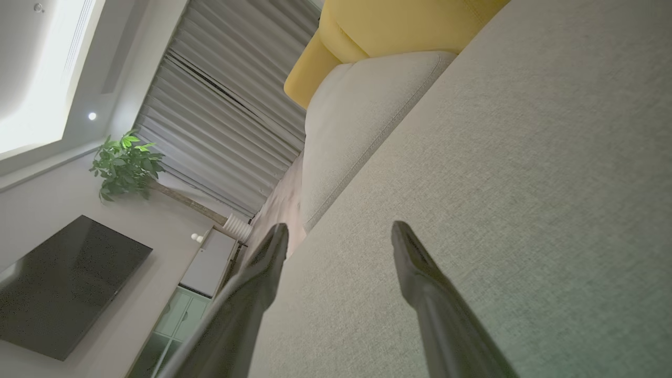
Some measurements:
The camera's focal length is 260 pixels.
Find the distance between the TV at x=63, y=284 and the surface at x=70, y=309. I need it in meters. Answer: 0.23
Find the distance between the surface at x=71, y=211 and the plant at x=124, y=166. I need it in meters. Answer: 0.66
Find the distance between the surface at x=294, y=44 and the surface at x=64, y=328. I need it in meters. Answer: 3.52
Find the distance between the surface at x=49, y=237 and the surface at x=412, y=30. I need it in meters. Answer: 3.16
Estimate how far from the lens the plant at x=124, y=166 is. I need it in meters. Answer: 2.79
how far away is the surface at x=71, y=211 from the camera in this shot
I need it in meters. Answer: 2.44
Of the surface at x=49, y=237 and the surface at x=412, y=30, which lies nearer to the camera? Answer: surface at x=412, y=30
